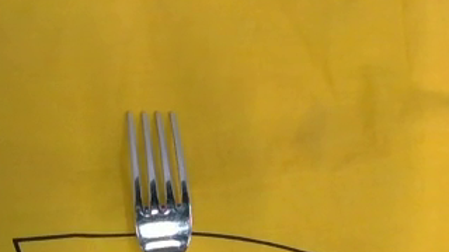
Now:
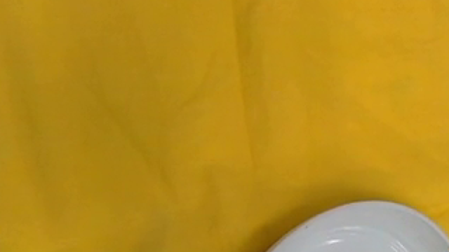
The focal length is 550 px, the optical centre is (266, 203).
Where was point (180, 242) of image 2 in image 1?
[337, 135]
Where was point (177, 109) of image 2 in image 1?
[342, 4]
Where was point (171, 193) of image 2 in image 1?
[332, 86]
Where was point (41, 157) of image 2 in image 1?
[221, 39]
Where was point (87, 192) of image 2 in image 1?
[258, 77]
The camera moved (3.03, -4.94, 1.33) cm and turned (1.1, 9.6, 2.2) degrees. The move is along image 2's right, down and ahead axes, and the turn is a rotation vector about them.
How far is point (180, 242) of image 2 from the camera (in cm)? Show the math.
In image 1: (337, 135)
Lens distortion: small
Without the rotation = (337, 135) rotated by (-1.1, -9.6, -2.2) degrees = (242, 145)
Shift in y = 145 - 242 = -97 px
Pixels from centre = 145 - 203 = -58 px
Depth = (focal length * move down - pixels from centre * move ahead) / shift = (550 * (-4.94) - (-58) * 1.33) / (-97) = (-2717 - (-77.14)) / (-97) = -2639.86 / (-97) = 27.2 cm
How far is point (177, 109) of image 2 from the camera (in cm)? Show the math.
In image 1: (342, 4)
Lens distortion: small
Without the rotation = (342, 4) rotated by (-1.1, -9.6, -2.2) degrees = (242, 16)
Shift in y = 16 - 109 = -93 px
Pixels from centre = 16 - 203 = -187 px
Depth = (focal length * move down - pixels from centre * move ahead) / shift = (550 * (-4.94) - (-187) * 1.33) / (-93) = (-2717 - (-248.71)) / (-93) = -2468.29 / (-93) = 26.5 cm
